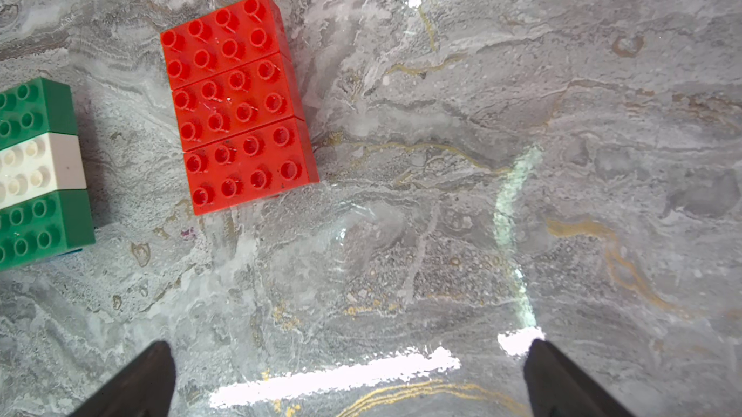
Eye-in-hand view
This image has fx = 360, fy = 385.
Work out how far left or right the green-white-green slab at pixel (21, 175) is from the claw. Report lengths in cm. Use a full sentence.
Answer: In the left-right direction, the green-white-green slab at pixel (21, 175) is displaced from the claw by 19.0 cm to the left.
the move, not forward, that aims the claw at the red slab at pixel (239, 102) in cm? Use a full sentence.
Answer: Lining up the fingers on the red slab at pixel (239, 102) means moving them 5.7 cm to the left and 2.7 cm up.
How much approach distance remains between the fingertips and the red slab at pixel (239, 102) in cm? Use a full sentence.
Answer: Along the tool axis, the red slab at pixel (239, 102) sits beyond the tool tip by 11.7 cm.
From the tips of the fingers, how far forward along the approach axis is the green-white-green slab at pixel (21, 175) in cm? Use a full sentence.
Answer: Looking down the gripper's axis, the fingertips are behind the green-white-green slab at pixel (21, 175) by 11.9 cm.
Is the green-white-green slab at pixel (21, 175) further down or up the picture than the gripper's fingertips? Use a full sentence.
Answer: In the picture, the green-white-green slab at pixel (21, 175) appears further up.
